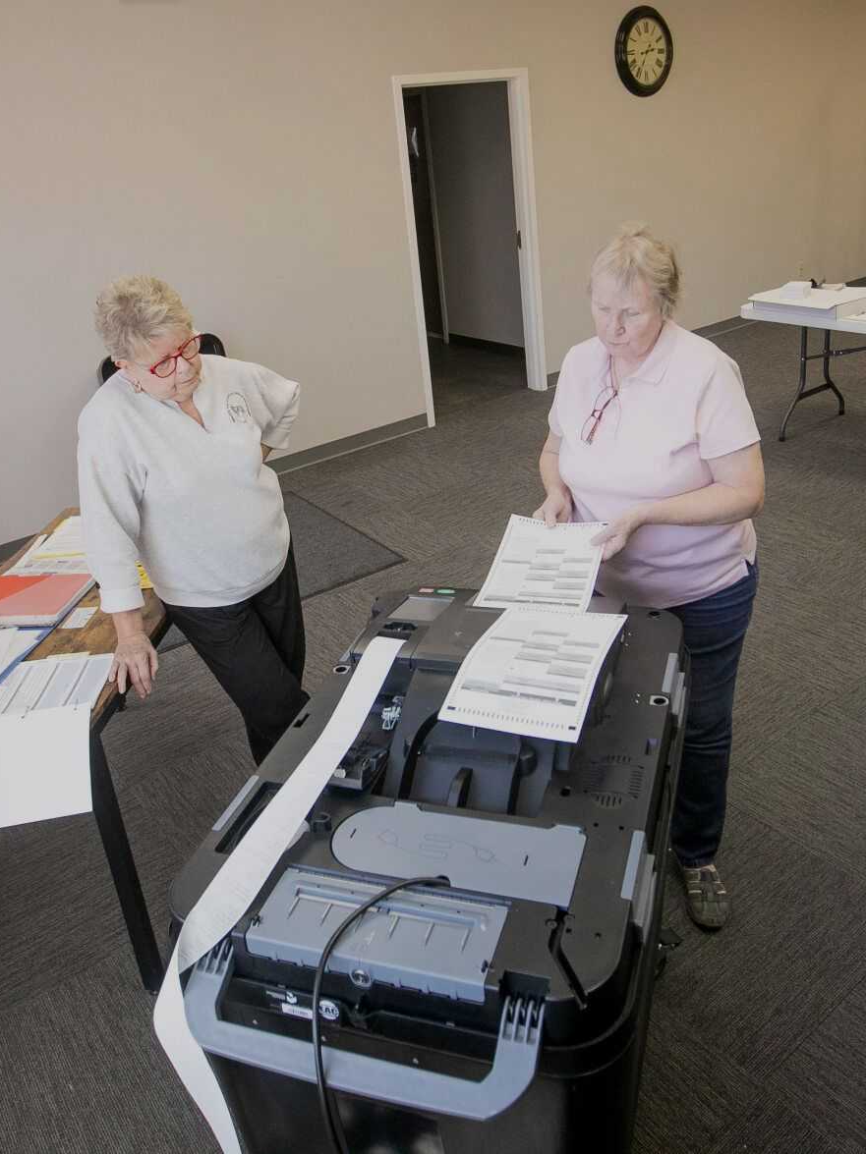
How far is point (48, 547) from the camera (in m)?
2.19
